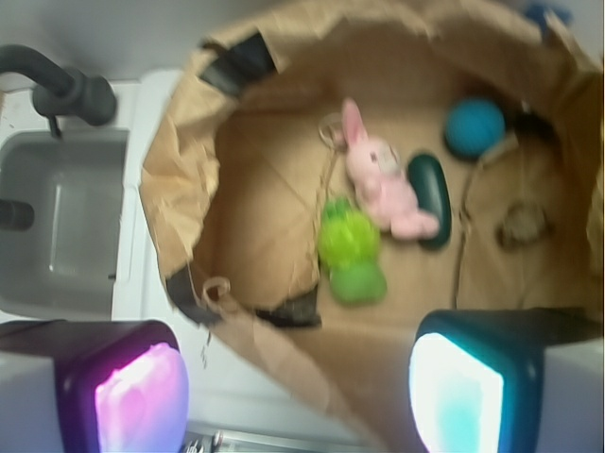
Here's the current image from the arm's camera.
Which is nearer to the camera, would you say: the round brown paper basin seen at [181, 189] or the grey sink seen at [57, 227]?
The round brown paper basin.
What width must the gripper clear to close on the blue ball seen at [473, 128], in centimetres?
Around 4.1 cm across.
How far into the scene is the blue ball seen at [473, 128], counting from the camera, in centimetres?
20.8 cm or so.
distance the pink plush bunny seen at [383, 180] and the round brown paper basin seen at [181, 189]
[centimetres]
Just about 12.6 cm.
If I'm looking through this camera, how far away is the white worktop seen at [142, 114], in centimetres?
The white worktop seen at [142, 114] sits about 26.5 cm away.
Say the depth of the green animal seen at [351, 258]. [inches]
About 8.0 in.
